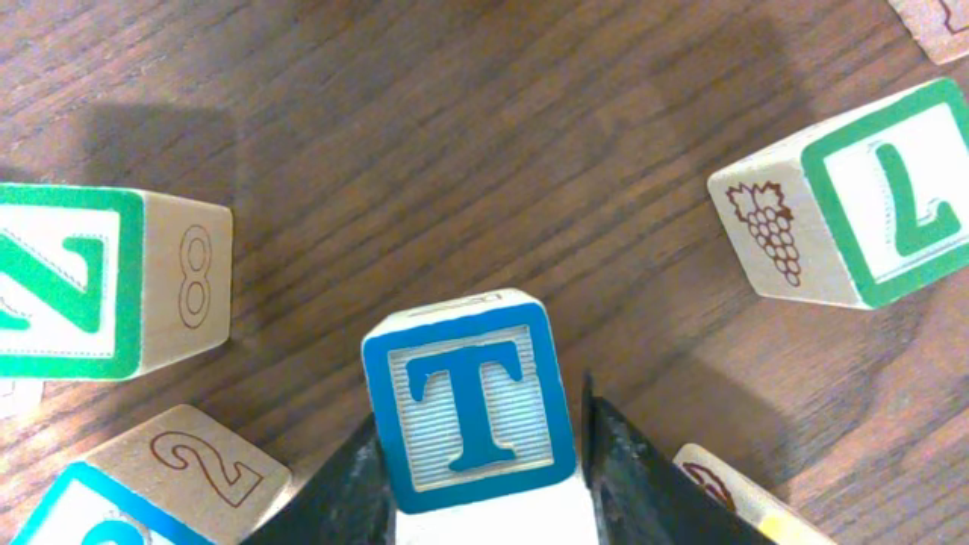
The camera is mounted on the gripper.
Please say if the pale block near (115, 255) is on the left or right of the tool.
It's left for the pale block near (115, 255).
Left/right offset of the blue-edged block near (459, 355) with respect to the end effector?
It's 0.1 inches left.
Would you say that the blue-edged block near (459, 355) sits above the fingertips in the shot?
Yes.
